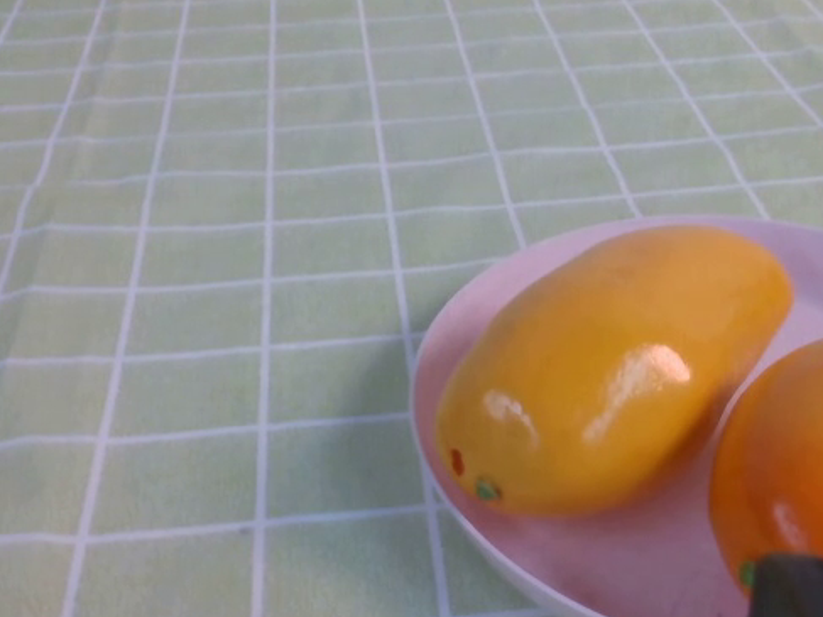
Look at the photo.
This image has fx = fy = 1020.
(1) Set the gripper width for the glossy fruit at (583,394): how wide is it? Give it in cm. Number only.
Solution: 5.9
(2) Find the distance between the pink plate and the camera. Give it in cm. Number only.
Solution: 26.6
